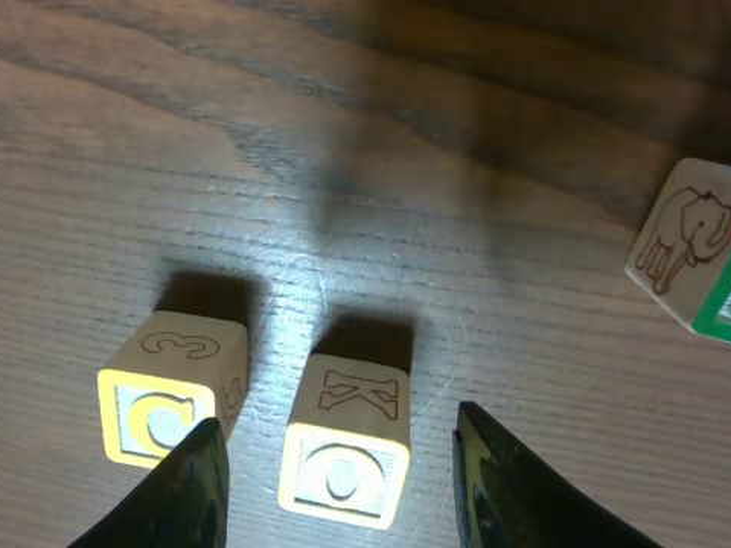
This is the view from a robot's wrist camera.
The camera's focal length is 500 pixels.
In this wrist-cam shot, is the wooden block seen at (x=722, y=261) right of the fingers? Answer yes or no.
Yes
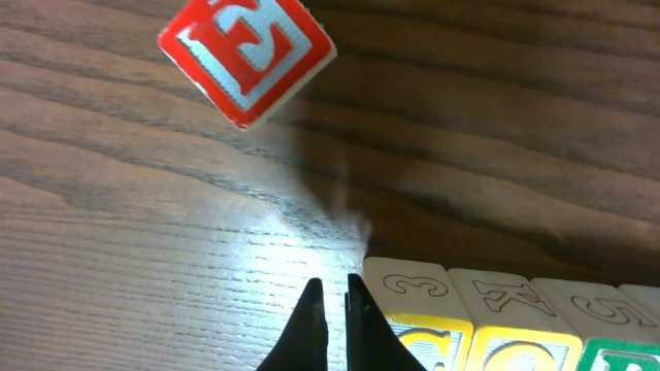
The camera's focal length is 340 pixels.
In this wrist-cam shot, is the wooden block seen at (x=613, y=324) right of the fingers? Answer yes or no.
Yes
